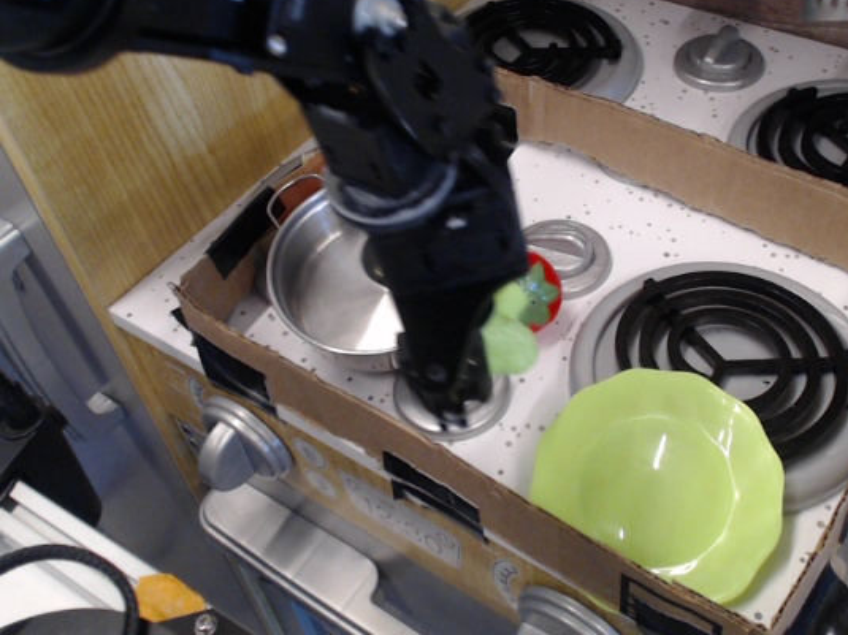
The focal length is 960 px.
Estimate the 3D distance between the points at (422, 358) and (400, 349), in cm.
2.3
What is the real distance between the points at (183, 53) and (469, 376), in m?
0.167
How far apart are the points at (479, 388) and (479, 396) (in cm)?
0.6
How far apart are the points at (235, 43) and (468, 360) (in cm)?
14.7
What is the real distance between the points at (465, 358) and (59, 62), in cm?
17.9
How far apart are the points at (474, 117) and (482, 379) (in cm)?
9.8
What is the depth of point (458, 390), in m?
0.312
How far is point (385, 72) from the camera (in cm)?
22.9
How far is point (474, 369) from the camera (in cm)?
32.3
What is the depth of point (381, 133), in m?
0.251
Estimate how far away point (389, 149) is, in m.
0.257
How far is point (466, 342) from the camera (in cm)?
31.6
